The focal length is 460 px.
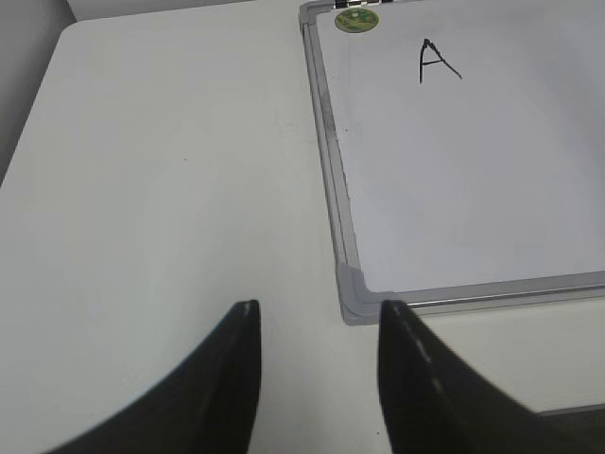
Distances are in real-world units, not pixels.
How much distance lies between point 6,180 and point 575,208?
0.547 meters

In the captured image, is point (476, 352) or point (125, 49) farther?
point (125, 49)

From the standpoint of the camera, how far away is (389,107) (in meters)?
0.499

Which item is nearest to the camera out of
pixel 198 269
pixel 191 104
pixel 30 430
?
pixel 30 430

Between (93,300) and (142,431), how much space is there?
14.29 inches

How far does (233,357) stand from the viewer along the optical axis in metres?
0.088

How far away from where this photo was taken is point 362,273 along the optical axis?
37.8 cm

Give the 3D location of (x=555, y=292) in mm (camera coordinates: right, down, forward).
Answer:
(194, 62, 360)

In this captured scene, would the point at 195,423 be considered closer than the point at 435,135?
Yes

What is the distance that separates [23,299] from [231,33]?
1.334ft

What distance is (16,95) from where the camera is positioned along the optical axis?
1.924 ft

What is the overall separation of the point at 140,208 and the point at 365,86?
274 mm

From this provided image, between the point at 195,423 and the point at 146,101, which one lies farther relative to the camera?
the point at 146,101

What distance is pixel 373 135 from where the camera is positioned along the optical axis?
18.68 inches

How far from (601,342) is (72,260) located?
434mm

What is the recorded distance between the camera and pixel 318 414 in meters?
0.325

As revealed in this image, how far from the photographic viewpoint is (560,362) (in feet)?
1.103

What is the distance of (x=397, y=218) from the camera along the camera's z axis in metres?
0.411

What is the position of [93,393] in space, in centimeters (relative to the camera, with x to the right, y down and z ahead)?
(-15.4, 13.4, 34.5)

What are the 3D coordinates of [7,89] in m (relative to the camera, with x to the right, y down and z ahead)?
(-0.361, -0.149, 0.573)

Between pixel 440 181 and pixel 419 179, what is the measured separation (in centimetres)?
2.0

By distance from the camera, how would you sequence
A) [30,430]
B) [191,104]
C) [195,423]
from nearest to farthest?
[195,423]
[30,430]
[191,104]

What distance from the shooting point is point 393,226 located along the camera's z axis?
406 mm
